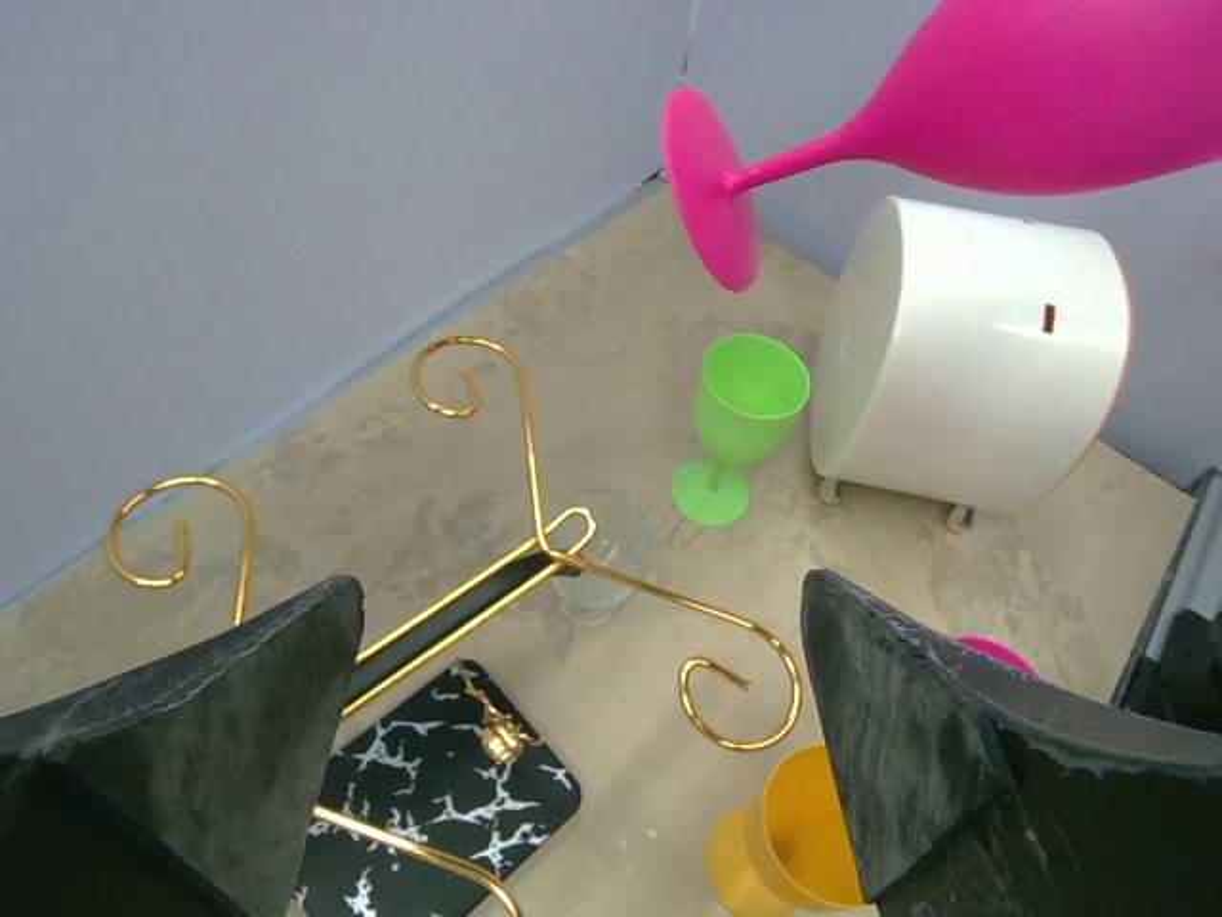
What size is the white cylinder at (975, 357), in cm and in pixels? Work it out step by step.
Physical span ~ 26.1 cm
Edges: (825, 326), (1119, 387)
Span in pixels = sqrt((1119 - 825)**2 + (387 - 326)**2) = 300 px
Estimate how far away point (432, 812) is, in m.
0.500
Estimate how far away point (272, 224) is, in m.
0.580
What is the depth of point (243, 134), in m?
0.521
